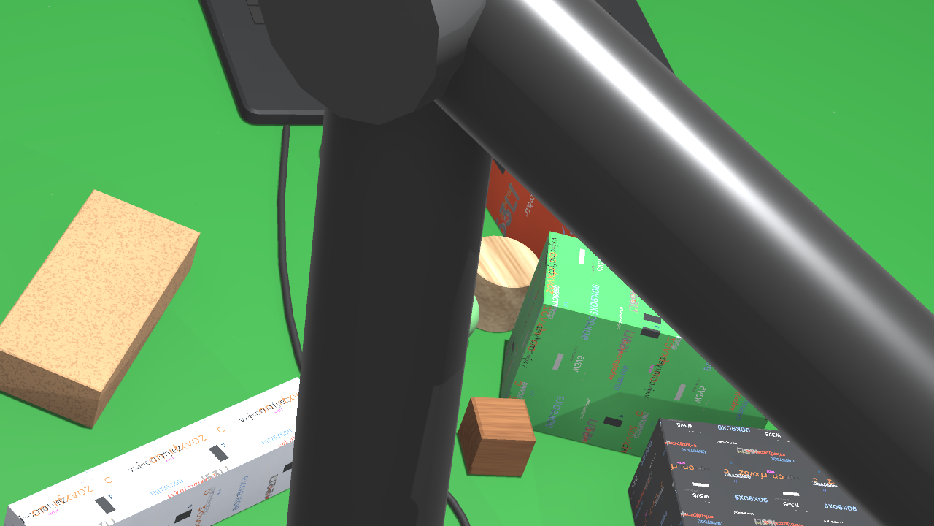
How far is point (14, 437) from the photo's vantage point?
58.91 inches

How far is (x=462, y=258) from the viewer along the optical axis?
1.022 metres

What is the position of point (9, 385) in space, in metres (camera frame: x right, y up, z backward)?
(-0.249, -0.067, -1.514)

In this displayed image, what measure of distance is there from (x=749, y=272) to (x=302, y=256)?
77.7 centimetres

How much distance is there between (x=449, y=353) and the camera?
1.045m

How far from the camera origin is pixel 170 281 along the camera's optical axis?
1576 millimetres

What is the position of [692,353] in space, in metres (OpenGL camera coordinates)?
(0.126, -0.051, -1.556)

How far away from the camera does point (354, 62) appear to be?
95.3 centimetres

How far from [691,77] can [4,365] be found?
59.6 cm

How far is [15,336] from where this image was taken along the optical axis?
151.0 centimetres

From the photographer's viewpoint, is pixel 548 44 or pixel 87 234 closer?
pixel 548 44

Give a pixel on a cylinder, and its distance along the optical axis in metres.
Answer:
(502,281), 1.635 metres

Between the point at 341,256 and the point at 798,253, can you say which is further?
the point at 341,256

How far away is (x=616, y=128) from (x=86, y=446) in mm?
651

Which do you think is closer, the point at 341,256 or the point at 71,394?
the point at 341,256

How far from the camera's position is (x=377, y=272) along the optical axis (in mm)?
1013

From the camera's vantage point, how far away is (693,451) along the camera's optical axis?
1536 millimetres

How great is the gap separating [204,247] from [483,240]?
166 millimetres
